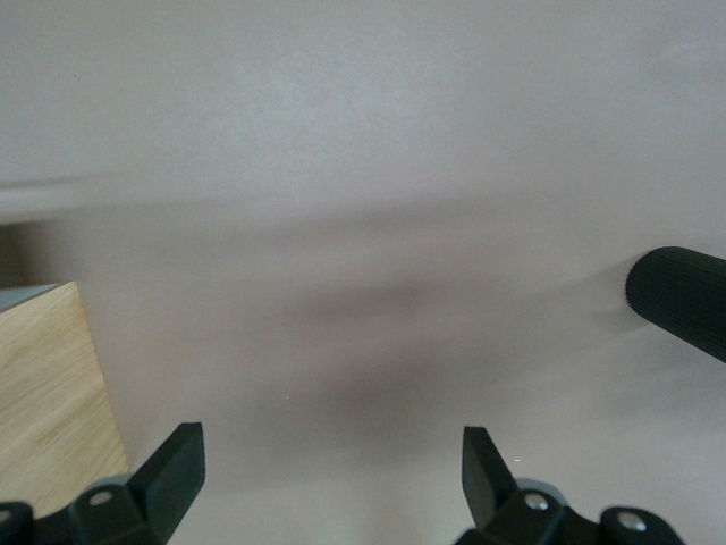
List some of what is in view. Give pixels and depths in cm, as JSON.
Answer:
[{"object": "ribbed black cylinder", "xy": [681, 299], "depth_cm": 45.2}]

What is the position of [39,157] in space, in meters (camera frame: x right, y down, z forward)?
(-0.347, -0.124, 0.461)

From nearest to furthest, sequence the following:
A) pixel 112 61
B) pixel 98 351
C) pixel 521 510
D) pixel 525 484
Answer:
pixel 521 510 → pixel 112 61 → pixel 98 351 → pixel 525 484

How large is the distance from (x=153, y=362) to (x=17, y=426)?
0.14 m

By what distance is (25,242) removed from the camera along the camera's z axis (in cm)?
48.3

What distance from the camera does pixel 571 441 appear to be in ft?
1.93

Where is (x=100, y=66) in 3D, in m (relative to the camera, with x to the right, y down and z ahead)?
(-0.270, -0.212, 0.443)

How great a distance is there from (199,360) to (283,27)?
0.38 meters

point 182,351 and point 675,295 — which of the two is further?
point 182,351

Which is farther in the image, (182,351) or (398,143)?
(182,351)

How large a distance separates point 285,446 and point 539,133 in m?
0.49

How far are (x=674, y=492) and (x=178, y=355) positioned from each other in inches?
27.80

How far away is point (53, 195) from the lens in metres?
0.47

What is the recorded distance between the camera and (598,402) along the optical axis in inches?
22.69

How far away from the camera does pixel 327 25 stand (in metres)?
0.45

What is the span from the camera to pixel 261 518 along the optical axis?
592 mm

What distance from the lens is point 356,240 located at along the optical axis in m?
0.50

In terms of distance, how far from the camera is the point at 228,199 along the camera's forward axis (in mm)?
483
